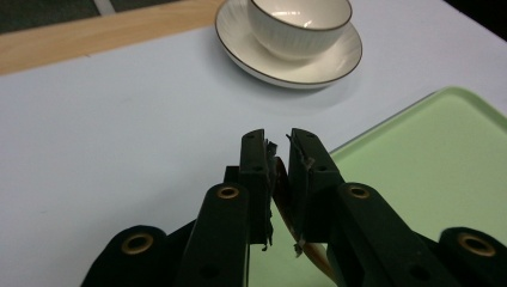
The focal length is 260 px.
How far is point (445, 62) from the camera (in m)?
0.385
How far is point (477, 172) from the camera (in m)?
0.276
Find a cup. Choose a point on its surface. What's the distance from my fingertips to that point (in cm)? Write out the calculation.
Where the fingertips would meet: at (276, 148), depth ~ 11.2 cm
Cup: at (297, 26), depth ~ 24.7 cm
Ahead = object depth - fingertip depth = 24.7 - 11.2 = 13.5 cm
Right of the fingertips ~ 3.2 cm
Down from the fingertips ~ -11.3 cm
Distance = sqrt(ahead**2 + right**2 + down**2) = sqrt(13.5**2 + 3.2**2 + (-11.3)**2) = 17.9 cm
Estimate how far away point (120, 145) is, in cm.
23.2
